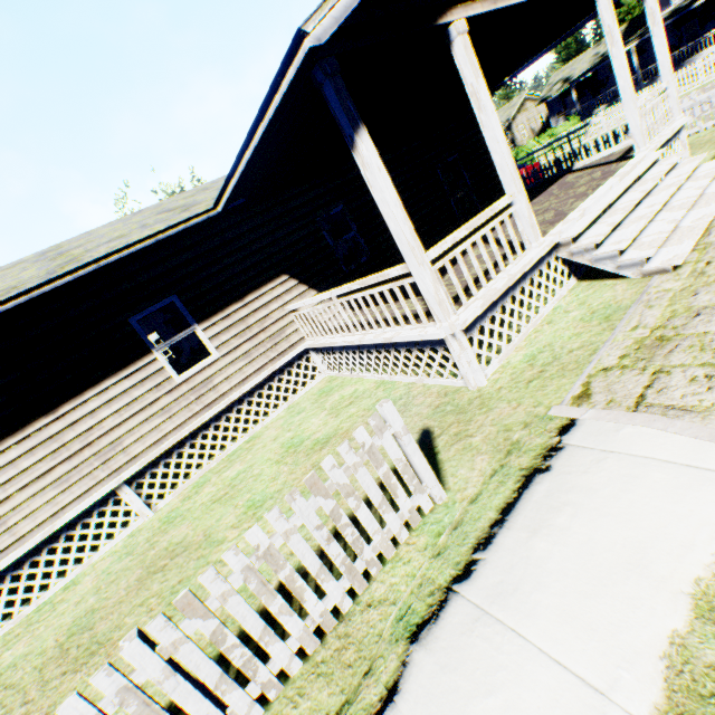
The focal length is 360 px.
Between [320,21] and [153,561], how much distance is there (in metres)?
7.43

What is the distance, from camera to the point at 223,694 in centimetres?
262

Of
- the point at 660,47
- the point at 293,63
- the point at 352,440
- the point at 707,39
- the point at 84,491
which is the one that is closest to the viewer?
the point at 293,63

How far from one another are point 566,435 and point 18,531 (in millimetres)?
8832

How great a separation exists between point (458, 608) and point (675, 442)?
2.19 m

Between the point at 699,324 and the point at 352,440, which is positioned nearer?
the point at 699,324

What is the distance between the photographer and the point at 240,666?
268cm

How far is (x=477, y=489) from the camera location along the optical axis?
3.61 m

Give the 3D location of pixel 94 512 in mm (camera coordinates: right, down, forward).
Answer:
(-5108, 3004, 6941)

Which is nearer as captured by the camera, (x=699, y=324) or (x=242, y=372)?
(x=699, y=324)

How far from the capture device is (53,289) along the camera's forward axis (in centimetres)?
568

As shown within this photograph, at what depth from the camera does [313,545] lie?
165 inches

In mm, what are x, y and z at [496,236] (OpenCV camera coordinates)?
(3410, -2972, 8766)

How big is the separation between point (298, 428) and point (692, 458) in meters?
6.05

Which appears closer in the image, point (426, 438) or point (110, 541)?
point (426, 438)

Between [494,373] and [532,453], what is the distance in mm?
1964

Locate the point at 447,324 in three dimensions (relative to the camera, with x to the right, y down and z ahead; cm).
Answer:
(122, -45, 484)

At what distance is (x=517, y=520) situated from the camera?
3.03m

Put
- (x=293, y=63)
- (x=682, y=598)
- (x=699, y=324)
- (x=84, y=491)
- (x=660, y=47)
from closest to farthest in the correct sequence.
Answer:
(x=682, y=598)
(x=293, y=63)
(x=699, y=324)
(x=84, y=491)
(x=660, y=47)

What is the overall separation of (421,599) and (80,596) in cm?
638

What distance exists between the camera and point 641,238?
19.3 ft

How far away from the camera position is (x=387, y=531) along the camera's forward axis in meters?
3.42

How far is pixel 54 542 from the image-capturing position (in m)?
6.64
